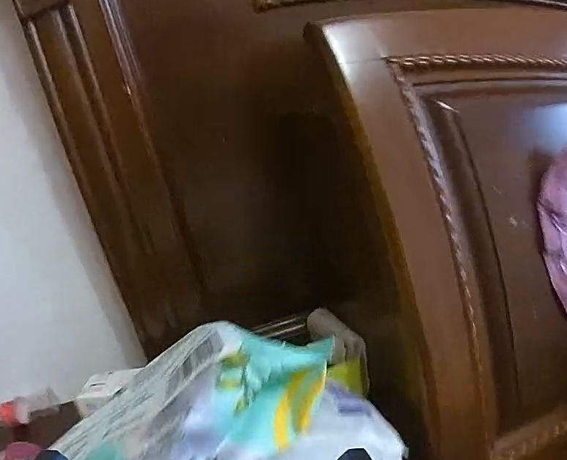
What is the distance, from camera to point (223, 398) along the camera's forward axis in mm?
174

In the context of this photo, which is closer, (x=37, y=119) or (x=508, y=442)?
(x=508, y=442)

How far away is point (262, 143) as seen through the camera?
13.87 inches

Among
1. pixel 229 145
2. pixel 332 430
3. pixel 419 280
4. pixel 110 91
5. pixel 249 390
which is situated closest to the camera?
pixel 249 390

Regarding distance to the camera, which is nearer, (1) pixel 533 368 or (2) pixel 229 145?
(1) pixel 533 368

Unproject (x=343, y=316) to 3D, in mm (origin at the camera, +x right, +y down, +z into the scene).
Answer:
(51, 72, 372)

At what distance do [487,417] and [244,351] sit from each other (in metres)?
0.178

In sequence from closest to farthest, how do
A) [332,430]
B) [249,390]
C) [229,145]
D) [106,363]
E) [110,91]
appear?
[249,390] < [332,430] < [110,91] < [229,145] < [106,363]

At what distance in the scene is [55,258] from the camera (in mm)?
359

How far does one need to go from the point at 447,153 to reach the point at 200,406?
0.206m

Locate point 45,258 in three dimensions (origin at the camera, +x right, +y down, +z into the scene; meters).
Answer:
(-0.208, 0.019, 0.356)

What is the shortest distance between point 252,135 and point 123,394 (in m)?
0.215

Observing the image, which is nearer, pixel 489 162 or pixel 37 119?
pixel 489 162

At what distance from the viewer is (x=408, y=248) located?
0.254 m

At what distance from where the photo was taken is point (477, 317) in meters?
0.259

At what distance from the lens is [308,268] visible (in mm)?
394

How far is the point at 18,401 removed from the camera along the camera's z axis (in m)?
0.371

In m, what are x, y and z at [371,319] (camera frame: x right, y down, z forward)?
(0.064, 0.062, 0.312)

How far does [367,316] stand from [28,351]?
0.316m

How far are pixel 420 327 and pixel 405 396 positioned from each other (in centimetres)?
5.9

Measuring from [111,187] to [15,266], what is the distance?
0.129m

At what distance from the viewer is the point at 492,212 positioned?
0.268 m

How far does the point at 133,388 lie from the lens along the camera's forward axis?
24.0 cm
